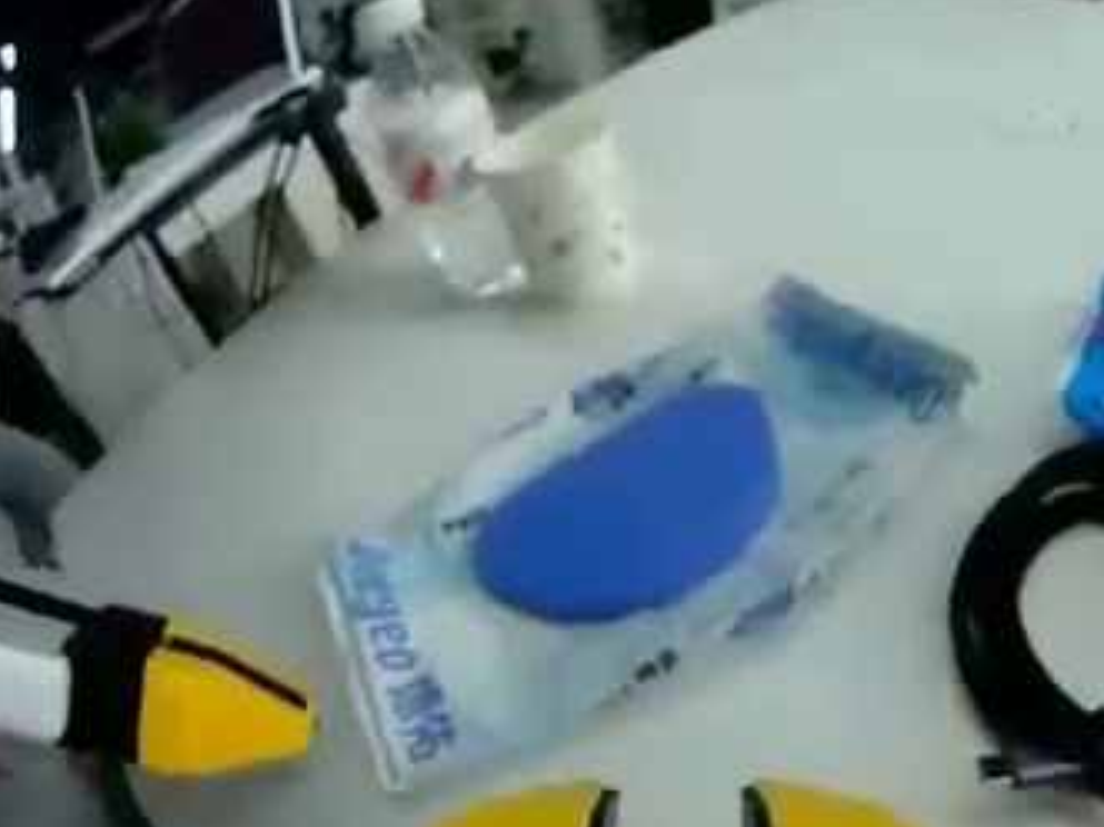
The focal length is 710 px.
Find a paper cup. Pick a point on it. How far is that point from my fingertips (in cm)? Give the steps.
Where the fingertips would meet: pixel (717, 735), depth ≈ 12.8 cm
Paper cup: pixel (555, 181), depth ≈ 29.3 cm
Forward = object depth − fingertip depth = 29.3 − 12.8 = 16.5 cm
Right of the fingertips ≈ -5.7 cm
Down from the fingertips ≈ -17.2 cm
Straight-line distance = √(forward² + right² + down²) = √(16.5² + (-5.7)² + (-17.2)²) = 24.5 cm
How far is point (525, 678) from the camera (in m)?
0.193
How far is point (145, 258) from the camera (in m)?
1.196
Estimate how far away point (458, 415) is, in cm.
30.6
